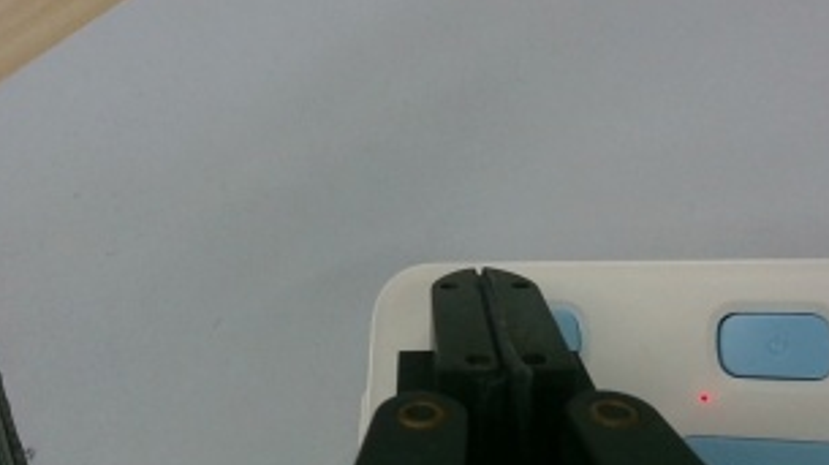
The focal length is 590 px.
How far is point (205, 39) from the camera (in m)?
0.186
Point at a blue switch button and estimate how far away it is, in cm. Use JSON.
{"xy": [778, 346], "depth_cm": 10.1}
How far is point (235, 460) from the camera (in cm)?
15.3
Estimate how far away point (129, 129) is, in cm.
18.6
